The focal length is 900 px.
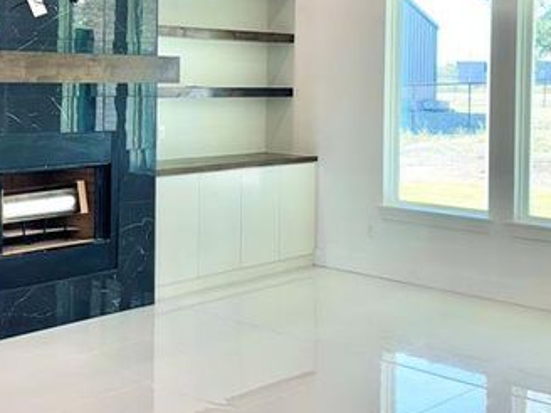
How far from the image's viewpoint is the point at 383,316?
5.71m

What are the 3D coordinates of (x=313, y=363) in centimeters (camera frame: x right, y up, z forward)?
(19, -79, 477)

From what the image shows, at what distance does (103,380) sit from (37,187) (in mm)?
1360

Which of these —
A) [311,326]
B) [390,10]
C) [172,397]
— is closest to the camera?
[172,397]

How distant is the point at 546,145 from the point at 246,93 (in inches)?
86.0

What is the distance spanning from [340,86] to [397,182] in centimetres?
84

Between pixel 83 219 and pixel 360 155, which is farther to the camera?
pixel 360 155

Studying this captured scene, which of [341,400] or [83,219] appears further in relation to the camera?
[83,219]

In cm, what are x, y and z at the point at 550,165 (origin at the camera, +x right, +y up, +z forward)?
(177, 28, 598)

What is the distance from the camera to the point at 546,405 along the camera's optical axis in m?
4.29

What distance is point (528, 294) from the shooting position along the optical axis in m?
6.05

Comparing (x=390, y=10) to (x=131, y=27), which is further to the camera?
(x=390, y=10)

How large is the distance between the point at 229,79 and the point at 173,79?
133cm

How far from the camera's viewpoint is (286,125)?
23.6 feet

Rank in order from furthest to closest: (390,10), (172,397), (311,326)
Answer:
1. (390,10)
2. (311,326)
3. (172,397)

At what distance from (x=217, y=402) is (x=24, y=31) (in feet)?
7.40

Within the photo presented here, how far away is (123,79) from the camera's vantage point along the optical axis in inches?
212

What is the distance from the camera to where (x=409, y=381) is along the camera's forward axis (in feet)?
14.9

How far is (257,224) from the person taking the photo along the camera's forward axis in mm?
6579

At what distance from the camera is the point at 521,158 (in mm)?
6034

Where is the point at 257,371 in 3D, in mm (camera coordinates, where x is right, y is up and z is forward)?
(-94, -808, 4617)

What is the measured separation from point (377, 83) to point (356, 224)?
41.8 inches

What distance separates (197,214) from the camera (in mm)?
6146
